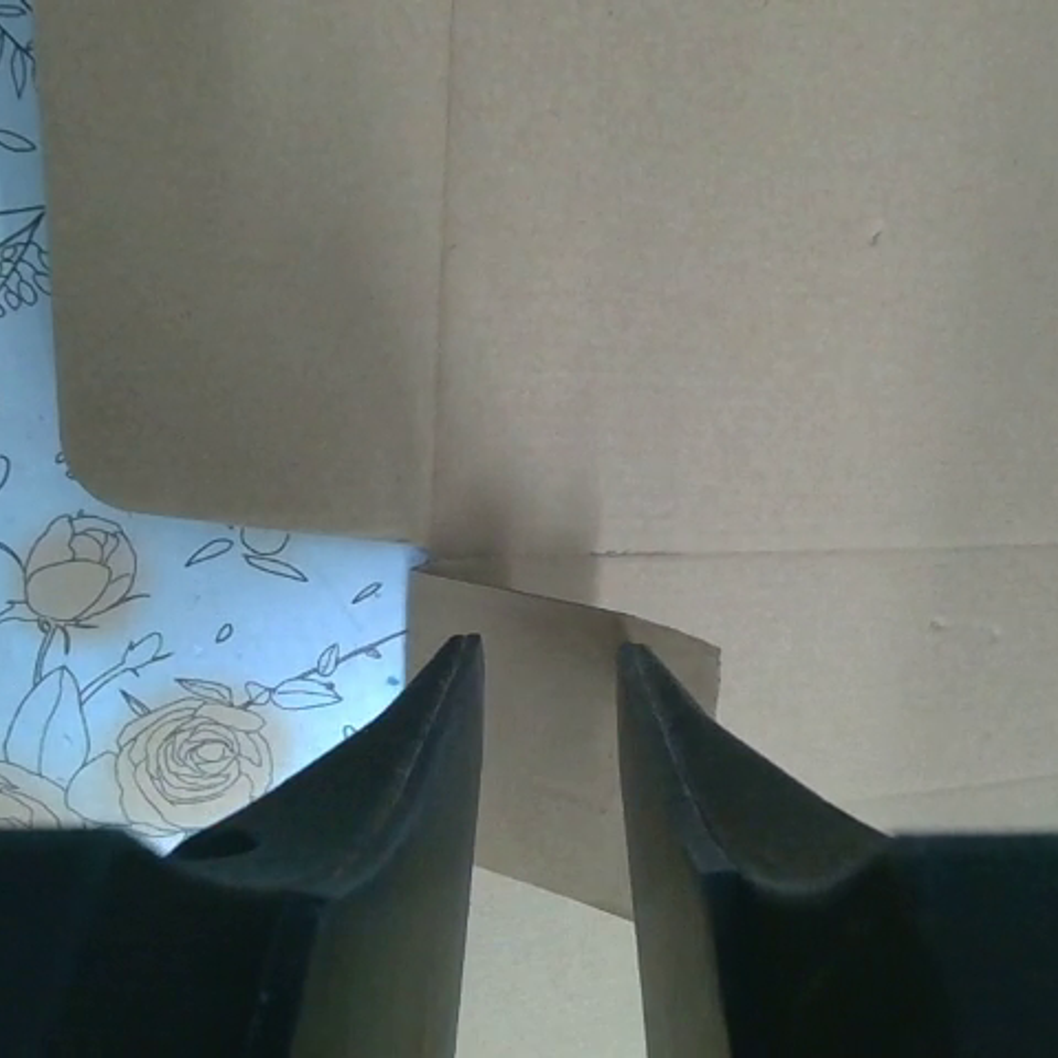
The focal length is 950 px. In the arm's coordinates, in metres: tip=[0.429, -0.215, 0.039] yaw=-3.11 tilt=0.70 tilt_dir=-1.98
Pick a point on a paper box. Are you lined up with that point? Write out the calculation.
Paper box: at (858, 336)
Spot straight below the gripper: (538, 641)
Offset right in the image ≈ 0.073 m
Offset up in the image ≈ 0.048 m
Image right, in the arm's axes = (cos(yaw), sin(yaw)) = (cos(-3.11), sin(-3.11)) = (-1.000, -0.032)
Image up, in the arm's axes = (-sin(yaw), cos(yaw)) = (0.032, -1.000)
Move = offset right * image right + offset up * image up = 0.073 * (-1.000, -0.032) + 0.048 * (0.032, -1.000) = (-0.071, -0.050) m
Goal = tip + move = (0.429, -0.215) + (-0.071, -0.050) = (0.358, -0.265) m
Length of the move = sqrt((-0.071)^2 + (-0.050)^2) = 0.087 m
Lined up (within 0.02 m)? 0.087 >= 0.02, so no
